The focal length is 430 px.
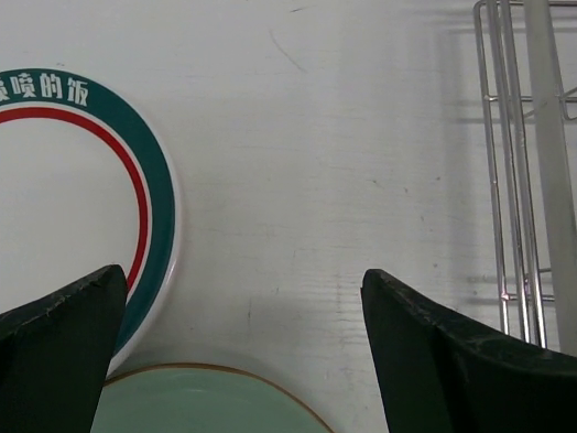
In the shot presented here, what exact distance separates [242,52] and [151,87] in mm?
65

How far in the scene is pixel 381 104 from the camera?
27.6 centimetres

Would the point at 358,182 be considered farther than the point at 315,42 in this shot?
No

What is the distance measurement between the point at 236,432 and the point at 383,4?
10.93 inches

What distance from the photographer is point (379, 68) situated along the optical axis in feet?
0.93

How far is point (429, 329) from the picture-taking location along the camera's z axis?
3.61 inches

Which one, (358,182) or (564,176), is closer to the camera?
(564,176)

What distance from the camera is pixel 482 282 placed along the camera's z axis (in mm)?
246

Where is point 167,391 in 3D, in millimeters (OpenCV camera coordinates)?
(-62, 90, 216)

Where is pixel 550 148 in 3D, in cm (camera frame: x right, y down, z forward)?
(8.7, -2.3, 15.1)

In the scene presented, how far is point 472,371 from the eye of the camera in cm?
7.3

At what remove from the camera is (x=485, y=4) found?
29.3 centimetres

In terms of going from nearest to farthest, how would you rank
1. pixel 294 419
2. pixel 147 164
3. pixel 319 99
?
pixel 294 419 → pixel 147 164 → pixel 319 99

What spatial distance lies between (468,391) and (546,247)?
209mm

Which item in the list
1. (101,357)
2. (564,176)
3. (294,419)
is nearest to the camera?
(101,357)

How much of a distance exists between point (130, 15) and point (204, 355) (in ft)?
0.77

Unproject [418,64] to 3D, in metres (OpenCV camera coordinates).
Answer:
(0.082, -0.096, 0.283)

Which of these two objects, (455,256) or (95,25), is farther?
(95,25)

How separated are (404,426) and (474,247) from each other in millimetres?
167

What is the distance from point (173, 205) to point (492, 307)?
18.4cm

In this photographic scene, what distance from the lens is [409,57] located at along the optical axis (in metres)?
0.28

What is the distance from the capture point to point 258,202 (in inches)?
10.23

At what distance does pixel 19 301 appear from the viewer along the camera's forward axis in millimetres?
238
